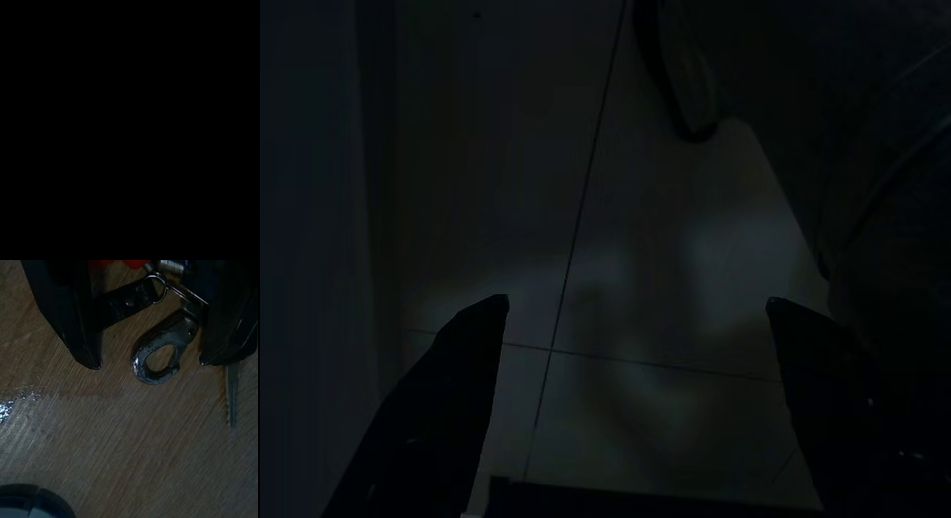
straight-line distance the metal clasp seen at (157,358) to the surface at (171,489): 83 mm
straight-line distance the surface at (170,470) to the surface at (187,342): 77 mm
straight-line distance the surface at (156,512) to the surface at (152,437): 53 mm
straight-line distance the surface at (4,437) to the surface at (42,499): 42 mm
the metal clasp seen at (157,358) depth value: 120 mm
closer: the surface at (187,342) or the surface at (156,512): the surface at (187,342)
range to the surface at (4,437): 120 mm
